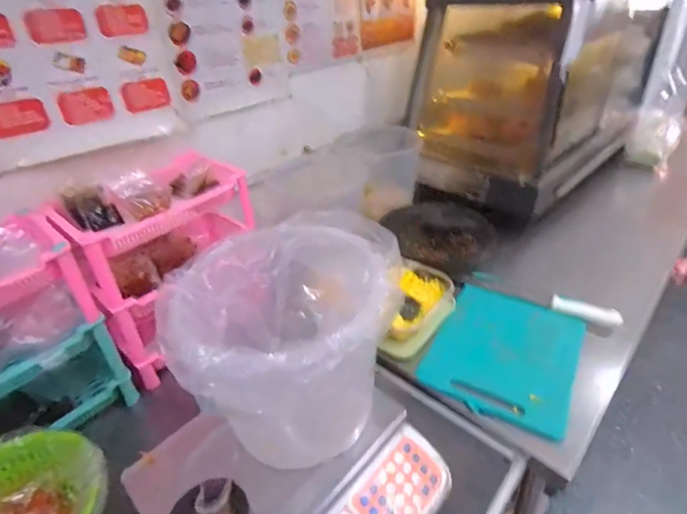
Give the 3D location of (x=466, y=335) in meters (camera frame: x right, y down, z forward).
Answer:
(0.242, 0.151, 0.825)

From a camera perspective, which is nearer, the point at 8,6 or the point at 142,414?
the point at 8,6

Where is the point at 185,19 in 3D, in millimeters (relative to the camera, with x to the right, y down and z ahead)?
(-306, -463, 792)

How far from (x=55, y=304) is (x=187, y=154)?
1.251 ft

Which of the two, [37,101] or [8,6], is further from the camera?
[37,101]

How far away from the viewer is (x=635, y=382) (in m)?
1.65

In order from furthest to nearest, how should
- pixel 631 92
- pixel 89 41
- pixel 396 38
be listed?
pixel 631 92 > pixel 396 38 > pixel 89 41

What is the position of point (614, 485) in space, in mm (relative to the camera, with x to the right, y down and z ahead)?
(834, 697, 1313)

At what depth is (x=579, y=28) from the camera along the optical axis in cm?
84.2

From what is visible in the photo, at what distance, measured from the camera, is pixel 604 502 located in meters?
1.26

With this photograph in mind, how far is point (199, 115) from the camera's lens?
876mm

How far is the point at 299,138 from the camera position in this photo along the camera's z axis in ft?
3.64

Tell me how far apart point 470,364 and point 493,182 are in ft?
1.83

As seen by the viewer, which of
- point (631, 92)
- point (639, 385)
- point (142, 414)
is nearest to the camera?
point (142, 414)

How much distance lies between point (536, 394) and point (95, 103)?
924 millimetres

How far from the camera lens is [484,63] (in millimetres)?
1109

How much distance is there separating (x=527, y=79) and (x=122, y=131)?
100.6 cm

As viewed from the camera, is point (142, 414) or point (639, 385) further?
point (639, 385)

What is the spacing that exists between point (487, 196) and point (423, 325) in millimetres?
494

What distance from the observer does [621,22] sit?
1.14 metres

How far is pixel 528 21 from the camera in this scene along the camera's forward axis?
1017 millimetres

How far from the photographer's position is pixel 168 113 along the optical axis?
832mm

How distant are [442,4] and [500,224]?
0.58 metres
